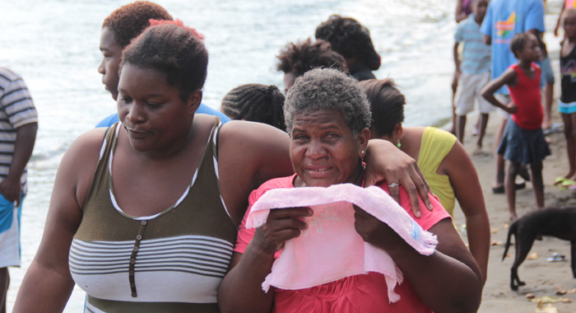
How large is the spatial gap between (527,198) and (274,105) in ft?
27.9

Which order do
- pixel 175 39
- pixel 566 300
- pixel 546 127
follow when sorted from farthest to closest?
1. pixel 546 127
2. pixel 566 300
3. pixel 175 39

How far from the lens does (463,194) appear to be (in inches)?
291

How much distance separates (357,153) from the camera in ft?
17.0

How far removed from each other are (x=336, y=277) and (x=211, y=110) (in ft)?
7.66

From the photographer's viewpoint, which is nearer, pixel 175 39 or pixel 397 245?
pixel 397 245

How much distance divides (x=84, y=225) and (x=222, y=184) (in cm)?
55

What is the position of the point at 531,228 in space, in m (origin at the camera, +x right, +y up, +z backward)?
(1.99, -0.59, -11.54)

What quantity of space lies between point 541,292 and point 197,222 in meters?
6.56

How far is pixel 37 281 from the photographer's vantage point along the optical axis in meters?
5.57

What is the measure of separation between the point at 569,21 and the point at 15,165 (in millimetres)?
7876

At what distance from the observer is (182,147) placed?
18.2 feet

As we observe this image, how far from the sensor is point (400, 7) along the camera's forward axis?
51.7 metres

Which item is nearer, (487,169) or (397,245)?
(397,245)

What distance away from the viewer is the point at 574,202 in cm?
1518

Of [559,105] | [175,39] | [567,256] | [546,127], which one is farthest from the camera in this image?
[546,127]

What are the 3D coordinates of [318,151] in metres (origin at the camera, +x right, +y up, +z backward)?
(0.11, 0.02, -4.96)

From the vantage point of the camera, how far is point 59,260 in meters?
5.62

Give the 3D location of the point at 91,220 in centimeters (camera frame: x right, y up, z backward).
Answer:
(-74, -24, -535)

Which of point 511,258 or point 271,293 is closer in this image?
point 271,293

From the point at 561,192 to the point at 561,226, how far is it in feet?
14.6

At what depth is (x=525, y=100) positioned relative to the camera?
1460 centimetres

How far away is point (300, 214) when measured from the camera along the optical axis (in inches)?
179
